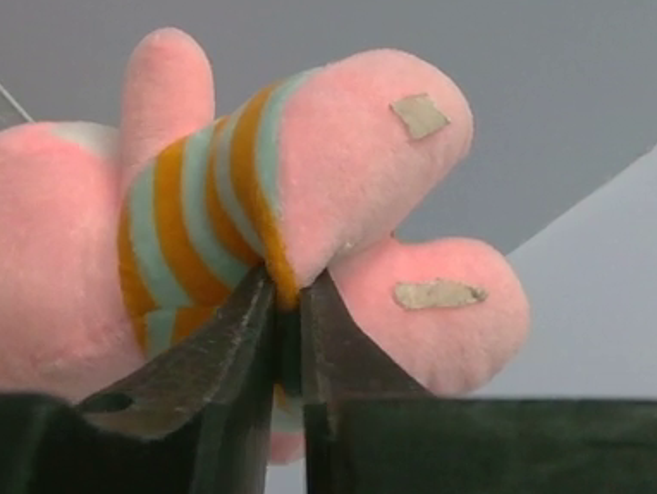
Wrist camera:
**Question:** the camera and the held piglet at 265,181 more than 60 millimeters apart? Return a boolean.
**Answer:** True

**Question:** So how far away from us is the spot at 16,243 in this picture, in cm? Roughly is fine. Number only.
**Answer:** 17

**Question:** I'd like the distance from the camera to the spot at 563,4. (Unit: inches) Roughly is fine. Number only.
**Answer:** 18

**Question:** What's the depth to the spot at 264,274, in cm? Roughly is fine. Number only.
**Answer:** 13

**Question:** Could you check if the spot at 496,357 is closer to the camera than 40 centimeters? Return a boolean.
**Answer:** True

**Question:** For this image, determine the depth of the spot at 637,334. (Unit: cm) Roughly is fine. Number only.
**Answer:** 51

